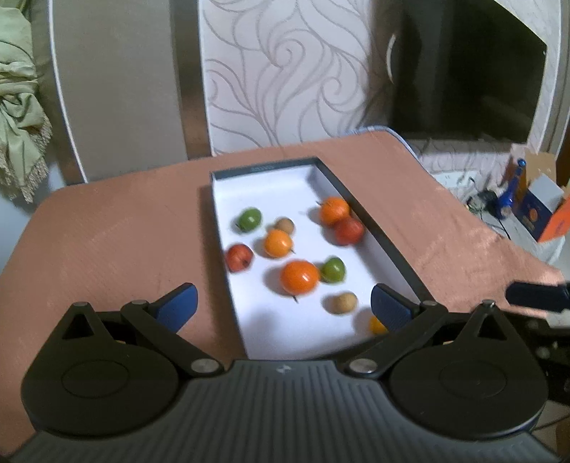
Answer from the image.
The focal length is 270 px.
Estimate how far the surface at <295, 283> lies from the surface at <415, 13> in the physical scene.
[1] 14.5 cm
[2] 65.7 cm
[3] 30.8 cm
[4] 6.8 cm
[2] 65.7 cm
Say which is nearer to the lens: the surface at <93, 322> or the surface at <250, 188>.
[1] the surface at <93, 322>
[2] the surface at <250, 188>
[1] the surface at <93, 322>
What is the depth value of the surface at <295, 283>?
[1] 64.9 cm
[2] 40.4 cm
[3] 25.1 cm
[3] 25.1 cm
I want to know how far the surface at <390, 44> is from the camera.
[1] 99.5 cm
[2] 49.5 cm
[3] 24.6 cm
[2] 49.5 cm
Which of these two is further from the camera: the surface at <415, 13>, the surface at <248, 401>?
[1] the surface at <248, 401>
[2] the surface at <415, 13>
[2] the surface at <415, 13>
